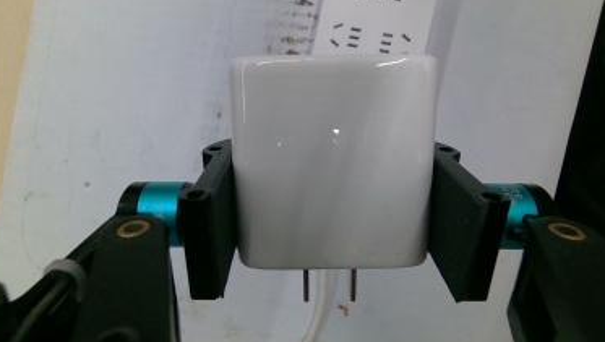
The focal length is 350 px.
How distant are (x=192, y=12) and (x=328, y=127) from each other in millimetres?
299

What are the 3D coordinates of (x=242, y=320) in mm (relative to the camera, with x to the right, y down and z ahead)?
(-55, 136, 324)

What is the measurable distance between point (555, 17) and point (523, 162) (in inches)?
4.77

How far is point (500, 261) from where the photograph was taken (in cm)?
29.6

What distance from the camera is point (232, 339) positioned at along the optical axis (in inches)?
12.81

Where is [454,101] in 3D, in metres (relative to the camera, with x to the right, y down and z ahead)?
(0.128, -0.059, 0.296)

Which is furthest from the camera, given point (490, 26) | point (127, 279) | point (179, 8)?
point (179, 8)

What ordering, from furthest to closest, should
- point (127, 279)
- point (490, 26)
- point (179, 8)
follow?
point (179, 8) > point (490, 26) > point (127, 279)

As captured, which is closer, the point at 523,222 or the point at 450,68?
the point at 523,222

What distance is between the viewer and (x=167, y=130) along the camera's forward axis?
0.324m

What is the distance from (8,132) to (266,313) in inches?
12.34

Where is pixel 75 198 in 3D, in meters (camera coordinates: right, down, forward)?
(-0.222, 0.027, 0.338)

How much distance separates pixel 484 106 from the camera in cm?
29.3

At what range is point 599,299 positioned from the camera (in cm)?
5.4

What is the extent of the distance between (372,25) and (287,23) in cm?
7.8

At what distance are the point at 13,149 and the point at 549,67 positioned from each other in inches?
19.56

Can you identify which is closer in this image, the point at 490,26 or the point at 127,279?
the point at 127,279

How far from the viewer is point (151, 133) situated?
1.069 feet

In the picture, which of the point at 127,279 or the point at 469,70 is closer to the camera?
the point at 127,279

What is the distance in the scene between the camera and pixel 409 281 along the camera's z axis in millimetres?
306

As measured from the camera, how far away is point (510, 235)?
0.077 metres

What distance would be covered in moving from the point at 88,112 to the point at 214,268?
0.327 meters

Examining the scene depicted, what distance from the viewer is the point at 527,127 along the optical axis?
0.953 ft
